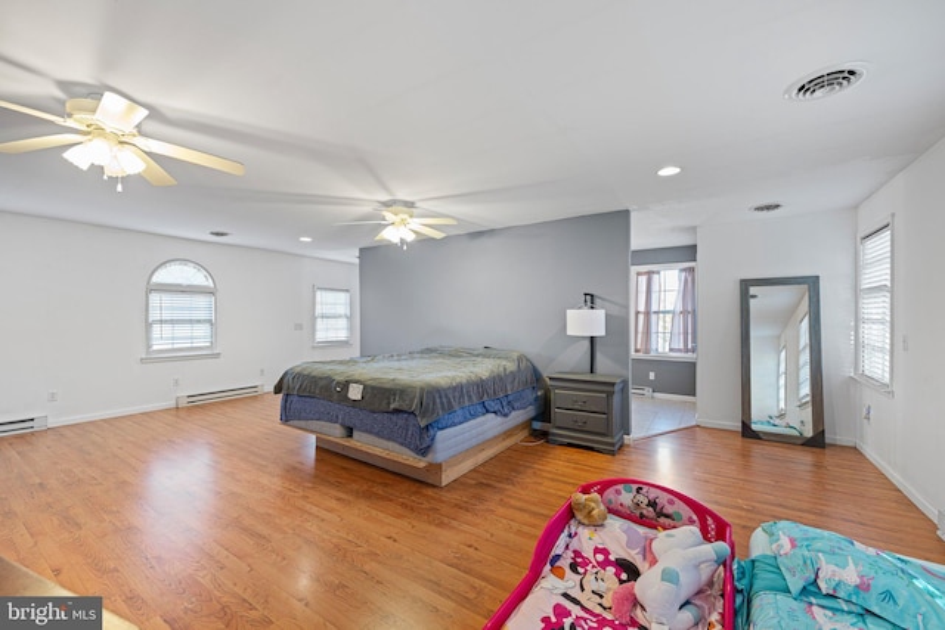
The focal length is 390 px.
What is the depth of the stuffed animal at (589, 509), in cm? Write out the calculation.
Endpoints: (571, 509), (607, 509)
Real span ≈ 18.8 cm
Apparent span = 607 − 571 = 36 px
Depth = focal length × real span ÷ apparent span = 390 × 18.8 ÷ 36 = 203.7 cm
